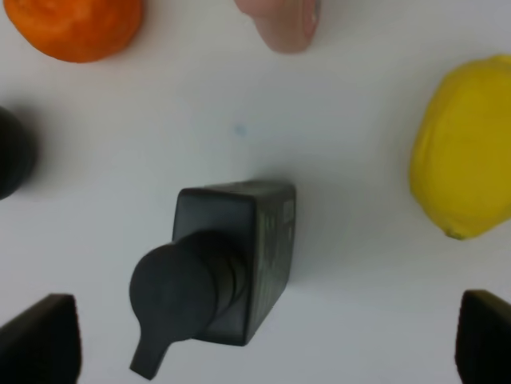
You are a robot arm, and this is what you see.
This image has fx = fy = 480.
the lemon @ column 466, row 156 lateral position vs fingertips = Right by 93mm
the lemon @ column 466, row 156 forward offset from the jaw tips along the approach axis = 113mm
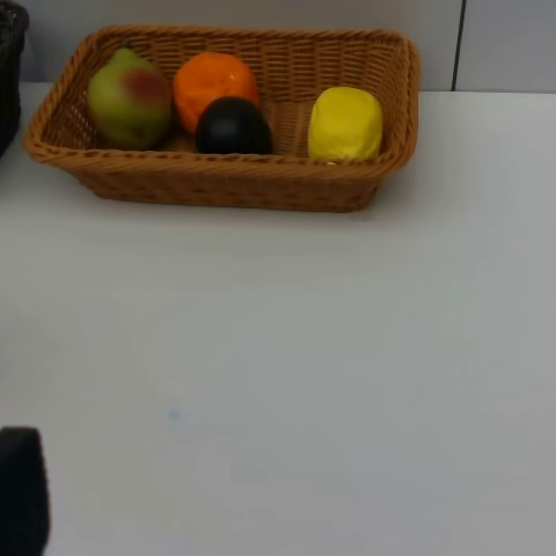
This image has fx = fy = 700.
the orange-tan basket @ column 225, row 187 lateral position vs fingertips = Left by 62mm
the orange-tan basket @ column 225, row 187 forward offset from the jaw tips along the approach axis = 413mm
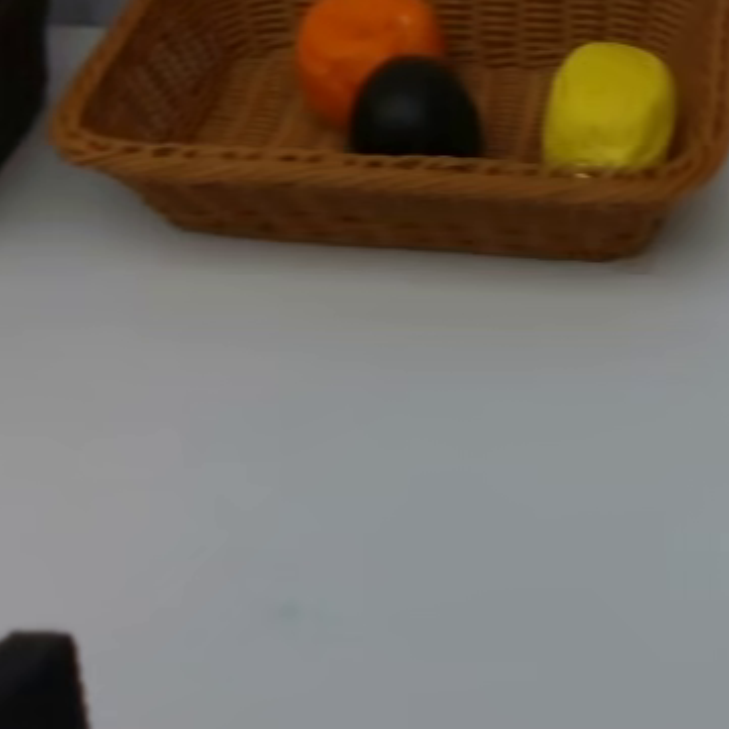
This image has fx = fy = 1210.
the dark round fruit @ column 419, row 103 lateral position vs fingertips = Left by 52mm
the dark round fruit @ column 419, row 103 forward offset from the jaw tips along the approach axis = 423mm
